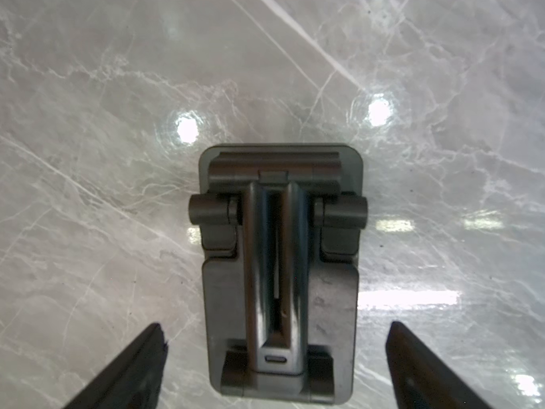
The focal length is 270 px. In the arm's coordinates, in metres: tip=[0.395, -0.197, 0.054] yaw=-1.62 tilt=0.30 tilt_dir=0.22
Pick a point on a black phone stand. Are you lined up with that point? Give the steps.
Black phone stand: at (277, 272)
Going straight down, the gripper lands at: (278, 323)
Offset right in the picture ≈ -0.001 m
Offset up in the picture ≈ 0.016 m
Picture right, in the arm's axes = (cos(yaw), sin(yaw)) = (cos(-1.62), sin(-1.62)) = (-0.049, -0.999)
Picture up, in the arm's axes = (-sin(yaw), cos(yaw)) = (0.999, -0.049)
Move = offset right × picture right + offset up × picture up = -0.001 × (-0.049, -0.999) + 0.016 × (0.999, -0.049) = (0.016, 0.000) m
Goal = tip + move = (0.395, -0.197) + (0.016, 0.000) = (0.411, -0.197) m
Length of the move = √(0.016² + 0.000²) = 0.016 m
Lined up (within 0.02 m)? 0.016 < 0.02, so yes
